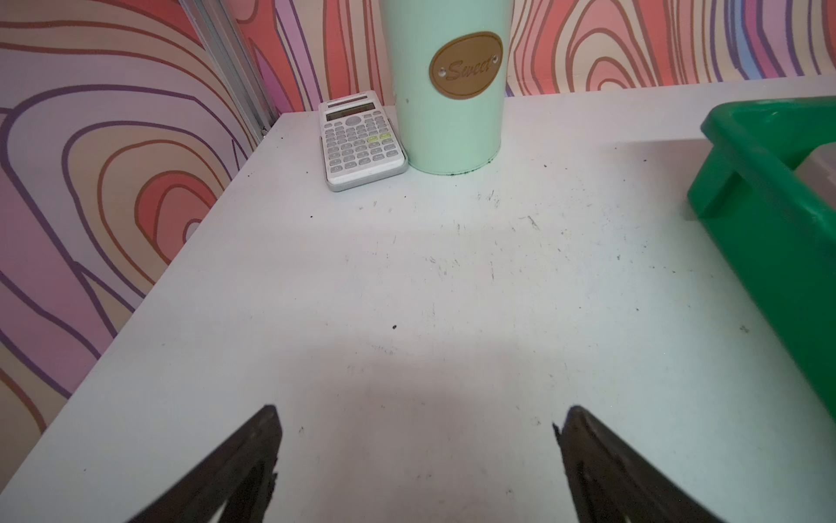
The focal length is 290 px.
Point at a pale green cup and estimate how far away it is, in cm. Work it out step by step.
Location: (448, 127)
Endpoints: (393, 87), (504, 87)
Size in the image = 504 - 393 = 111 px
Physical size ≈ 9.2 cm
Distance from the camera = focal length × physical size / size in the image = 290 × 9.2 / 111 = 24.0 cm
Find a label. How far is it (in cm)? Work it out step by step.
Location: (466, 62)
Endpoints: (430, 78), (502, 55)
Size in the image = √((502 - 430)² + (78 - 55)²) = 76 px
Physical size ≈ 5.7 cm
Distance from the camera = focal length × physical size / size in the image = 290 × 5.7 / 76 = 21.8 cm
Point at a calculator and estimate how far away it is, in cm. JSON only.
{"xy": [364, 155], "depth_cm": 29.2}
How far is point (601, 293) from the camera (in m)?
0.190
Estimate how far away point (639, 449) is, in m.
0.139
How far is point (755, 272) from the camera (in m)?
0.173
